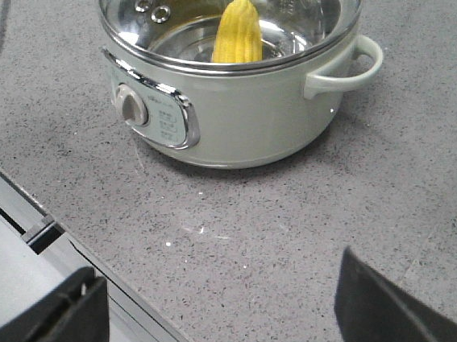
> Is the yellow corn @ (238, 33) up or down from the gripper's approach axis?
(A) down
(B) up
B
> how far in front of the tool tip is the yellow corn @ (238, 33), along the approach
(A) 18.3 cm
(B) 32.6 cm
B
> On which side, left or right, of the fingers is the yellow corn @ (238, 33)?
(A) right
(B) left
A
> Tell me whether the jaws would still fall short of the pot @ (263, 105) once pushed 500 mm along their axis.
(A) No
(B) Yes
A
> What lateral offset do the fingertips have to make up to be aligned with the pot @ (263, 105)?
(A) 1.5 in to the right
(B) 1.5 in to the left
A
